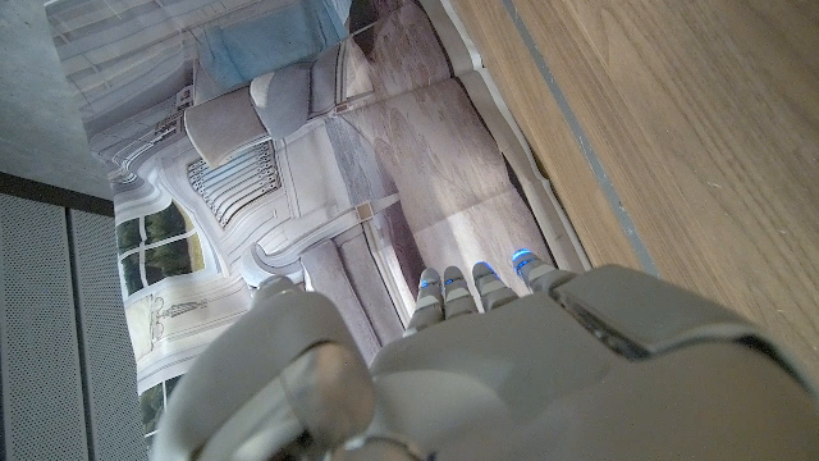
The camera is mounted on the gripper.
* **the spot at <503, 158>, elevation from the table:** 5 centimetres
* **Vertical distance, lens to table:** 19 centimetres
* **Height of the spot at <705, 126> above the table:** 0 centimetres
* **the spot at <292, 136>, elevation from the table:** 36 centimetres
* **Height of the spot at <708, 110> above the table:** 0 centimetres
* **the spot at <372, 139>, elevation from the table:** 23 centimetres
